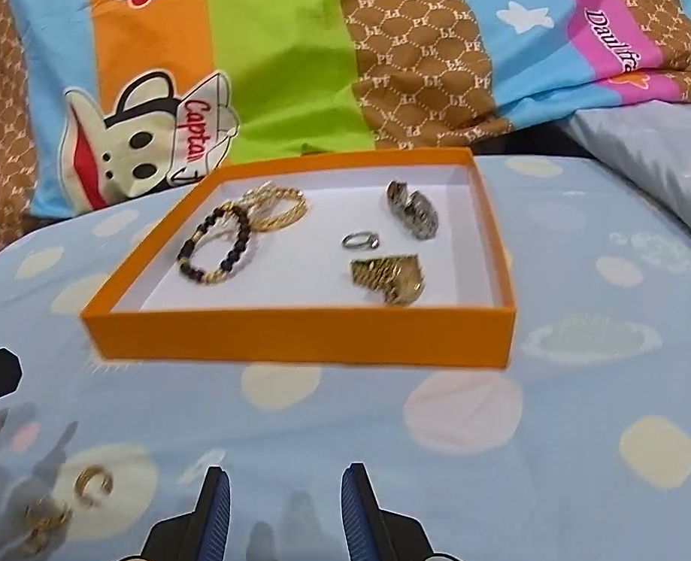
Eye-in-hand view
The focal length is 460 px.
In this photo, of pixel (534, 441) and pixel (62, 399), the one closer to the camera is pixel (534, 441).
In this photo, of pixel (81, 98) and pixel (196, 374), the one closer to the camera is pixel (196, 374).
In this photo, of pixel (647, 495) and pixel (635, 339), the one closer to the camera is pixel (647, 495).
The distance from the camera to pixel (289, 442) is 17.0 cm.
